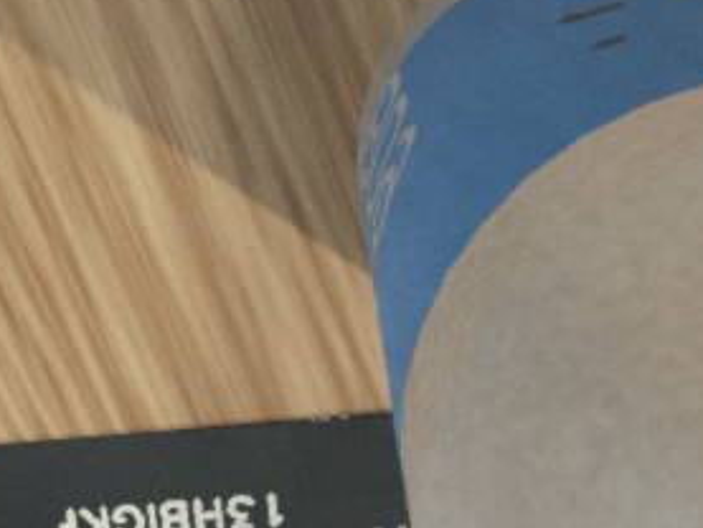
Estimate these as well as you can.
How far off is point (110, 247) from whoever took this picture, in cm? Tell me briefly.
20.9 centimetres from the camera.
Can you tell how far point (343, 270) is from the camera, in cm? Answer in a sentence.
It's about 21.1 centimetres away.
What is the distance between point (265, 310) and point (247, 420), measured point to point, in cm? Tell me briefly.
Straight line: 1.7 centimetres.
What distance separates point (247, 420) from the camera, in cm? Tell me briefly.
Around 21.8 centimetres.
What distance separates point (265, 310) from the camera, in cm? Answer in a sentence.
It's roughly 21.3 centimetres from the lens.
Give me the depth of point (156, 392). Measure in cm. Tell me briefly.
Roughly 21.6 centimetres.
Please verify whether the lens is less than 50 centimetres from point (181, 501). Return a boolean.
True
